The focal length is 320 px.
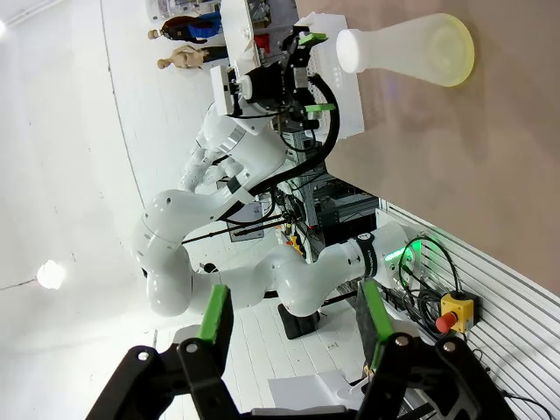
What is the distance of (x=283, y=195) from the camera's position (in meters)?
2.055

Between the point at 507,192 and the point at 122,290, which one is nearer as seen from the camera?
the point at 507,192

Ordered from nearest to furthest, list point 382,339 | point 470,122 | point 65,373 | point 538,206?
1. point 382,339
2. point 538,206
3. point 470,122
4. point 65,373

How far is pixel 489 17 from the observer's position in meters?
0.266

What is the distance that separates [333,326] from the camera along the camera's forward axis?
129.58 inches

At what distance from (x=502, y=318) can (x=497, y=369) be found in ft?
0.468

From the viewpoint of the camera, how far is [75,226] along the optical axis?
13.073 feet

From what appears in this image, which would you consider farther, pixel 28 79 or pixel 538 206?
pixel 28 79

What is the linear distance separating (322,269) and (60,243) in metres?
4.673

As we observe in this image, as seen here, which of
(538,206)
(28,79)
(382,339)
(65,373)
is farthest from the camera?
(28,79)

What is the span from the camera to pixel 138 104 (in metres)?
3.876

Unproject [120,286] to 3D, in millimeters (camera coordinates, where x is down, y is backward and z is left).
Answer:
(1124, -4481, 2550)

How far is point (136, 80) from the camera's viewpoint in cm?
377.1

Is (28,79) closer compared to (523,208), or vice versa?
(523,208)

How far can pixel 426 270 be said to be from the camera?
77.6 cm

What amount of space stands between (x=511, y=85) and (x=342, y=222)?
206.2 cm

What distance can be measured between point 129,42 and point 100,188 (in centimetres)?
209.8

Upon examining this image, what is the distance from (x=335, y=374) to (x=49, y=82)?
4762mm

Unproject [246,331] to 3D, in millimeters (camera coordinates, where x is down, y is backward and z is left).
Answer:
(1284, -3349, 396)

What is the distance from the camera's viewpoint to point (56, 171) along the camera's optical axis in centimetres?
368.0

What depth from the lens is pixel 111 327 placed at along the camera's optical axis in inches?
142.31

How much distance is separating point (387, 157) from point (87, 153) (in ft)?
14.367

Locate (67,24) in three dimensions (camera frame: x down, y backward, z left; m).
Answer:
(-2.688, -3.128, 3.011)
